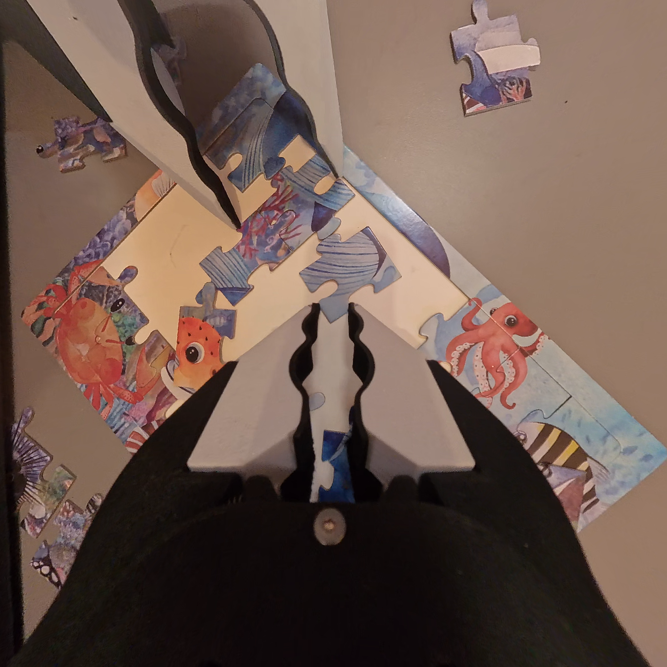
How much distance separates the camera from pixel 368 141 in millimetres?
158

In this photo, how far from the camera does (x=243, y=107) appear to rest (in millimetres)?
167

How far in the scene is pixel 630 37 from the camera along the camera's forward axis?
0.468 ft

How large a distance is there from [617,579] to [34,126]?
16.67 inches

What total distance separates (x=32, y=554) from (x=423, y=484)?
0.257 metres

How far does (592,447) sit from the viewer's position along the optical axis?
139 mm

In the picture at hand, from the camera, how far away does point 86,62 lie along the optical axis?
0.096 m

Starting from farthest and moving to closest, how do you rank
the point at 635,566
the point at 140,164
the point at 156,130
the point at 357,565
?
the point at 140,164 > the point at 635,566 > the point at 156,130 > the point at 357,565

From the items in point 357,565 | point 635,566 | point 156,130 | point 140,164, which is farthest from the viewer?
point 140,164

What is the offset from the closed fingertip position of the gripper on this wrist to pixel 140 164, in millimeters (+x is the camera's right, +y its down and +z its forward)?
(-121, -90, 22)

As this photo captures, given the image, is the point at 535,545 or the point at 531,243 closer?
the point at 535,545

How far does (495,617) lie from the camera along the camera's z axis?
4.0 cm

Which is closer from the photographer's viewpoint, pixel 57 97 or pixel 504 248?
pixel 504 248

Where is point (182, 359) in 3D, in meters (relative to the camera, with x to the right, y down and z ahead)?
(-0.090, 0.016, 0.167)

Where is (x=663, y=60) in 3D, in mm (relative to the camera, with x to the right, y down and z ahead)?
(166, -137, 140)

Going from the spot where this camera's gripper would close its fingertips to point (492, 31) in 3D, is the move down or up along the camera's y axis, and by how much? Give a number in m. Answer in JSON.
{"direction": "up", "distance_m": 0.148}

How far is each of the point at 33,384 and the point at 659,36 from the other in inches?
15.75

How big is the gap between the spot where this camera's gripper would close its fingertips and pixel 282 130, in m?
0.109

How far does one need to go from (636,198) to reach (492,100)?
0.088 metres

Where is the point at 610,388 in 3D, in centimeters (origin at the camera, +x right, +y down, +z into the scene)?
(13.8, 2.8, 13.9)

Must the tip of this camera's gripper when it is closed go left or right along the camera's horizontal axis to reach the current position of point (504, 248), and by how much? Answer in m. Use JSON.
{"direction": "right", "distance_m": 0.089}

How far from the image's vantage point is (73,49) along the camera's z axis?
0.305ft

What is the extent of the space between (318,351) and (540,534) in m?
0.118

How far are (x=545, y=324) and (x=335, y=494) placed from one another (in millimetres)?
143

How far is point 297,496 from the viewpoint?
15.5cm

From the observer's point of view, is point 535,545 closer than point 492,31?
Yes

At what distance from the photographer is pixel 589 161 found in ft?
0.470
